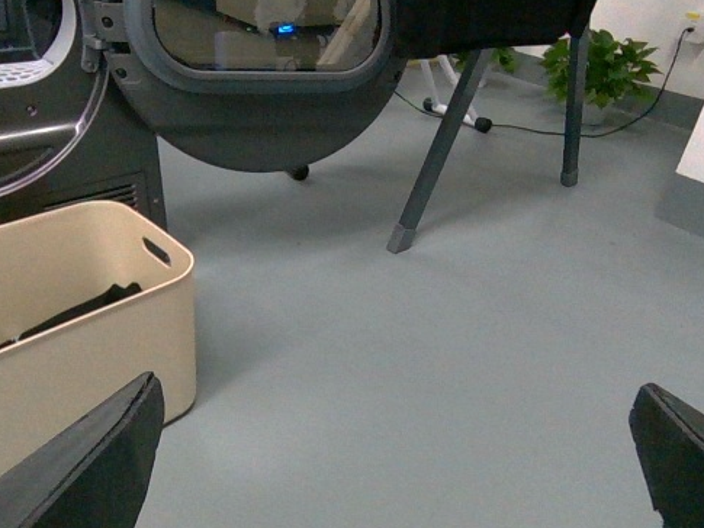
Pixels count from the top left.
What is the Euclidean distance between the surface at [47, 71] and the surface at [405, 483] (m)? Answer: 0.773m
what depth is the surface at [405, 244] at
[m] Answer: 1.266m
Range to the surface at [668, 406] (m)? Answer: 0.091m
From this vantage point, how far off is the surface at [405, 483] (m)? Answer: 0.725m
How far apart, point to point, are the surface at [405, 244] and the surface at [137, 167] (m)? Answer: 0.575m
